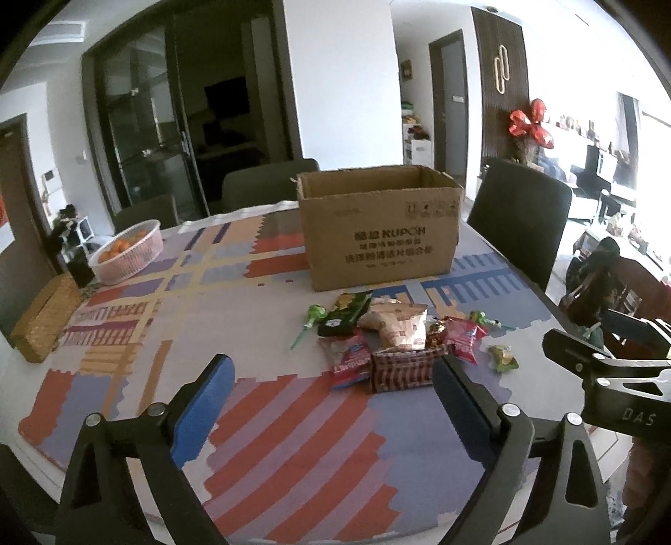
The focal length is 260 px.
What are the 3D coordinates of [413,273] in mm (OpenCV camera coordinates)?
(126, -19, 388)

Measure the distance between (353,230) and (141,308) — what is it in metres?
0.427

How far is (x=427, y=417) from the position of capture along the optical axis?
0.219 m

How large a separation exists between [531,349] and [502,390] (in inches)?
3.35

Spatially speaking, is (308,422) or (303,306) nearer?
(308,422)

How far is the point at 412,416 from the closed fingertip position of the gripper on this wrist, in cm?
15.5

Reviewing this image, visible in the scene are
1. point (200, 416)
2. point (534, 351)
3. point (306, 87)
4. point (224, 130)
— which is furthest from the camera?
point (224, 130)

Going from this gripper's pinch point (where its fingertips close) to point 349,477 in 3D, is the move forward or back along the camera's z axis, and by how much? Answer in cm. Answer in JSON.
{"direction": "forward", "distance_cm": 5.1}

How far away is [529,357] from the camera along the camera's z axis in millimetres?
247

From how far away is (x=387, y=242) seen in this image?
34.7cm

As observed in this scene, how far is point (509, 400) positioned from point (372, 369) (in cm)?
16.2

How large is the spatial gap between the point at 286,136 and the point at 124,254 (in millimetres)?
1213

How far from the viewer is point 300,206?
1.007ft

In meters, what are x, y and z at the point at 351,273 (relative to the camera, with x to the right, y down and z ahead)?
(0.028, -0.017, 0.377)

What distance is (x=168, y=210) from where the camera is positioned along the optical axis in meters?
0.781

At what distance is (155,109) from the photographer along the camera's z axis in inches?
43.24

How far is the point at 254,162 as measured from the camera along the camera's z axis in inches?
63.93

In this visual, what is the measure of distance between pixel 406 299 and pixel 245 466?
29.6cm

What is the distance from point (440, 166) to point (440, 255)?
353.1 cm

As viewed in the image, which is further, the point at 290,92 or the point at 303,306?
the point at 290,92

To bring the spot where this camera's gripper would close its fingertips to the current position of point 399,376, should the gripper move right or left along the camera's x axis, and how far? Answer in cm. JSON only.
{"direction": "right", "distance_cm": 6.8}

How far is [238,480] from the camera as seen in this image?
18.0cm

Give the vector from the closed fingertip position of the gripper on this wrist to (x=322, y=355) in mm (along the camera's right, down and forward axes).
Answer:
(-12, 48, 168)

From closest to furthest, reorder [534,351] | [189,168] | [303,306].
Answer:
[534,351] → [303,306] → [189,168]

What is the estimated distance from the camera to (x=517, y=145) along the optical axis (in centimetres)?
185.4

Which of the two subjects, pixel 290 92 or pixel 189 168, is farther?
pixel 189 168

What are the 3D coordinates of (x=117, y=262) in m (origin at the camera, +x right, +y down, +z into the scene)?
(-0.531, -0.056, 0.470)
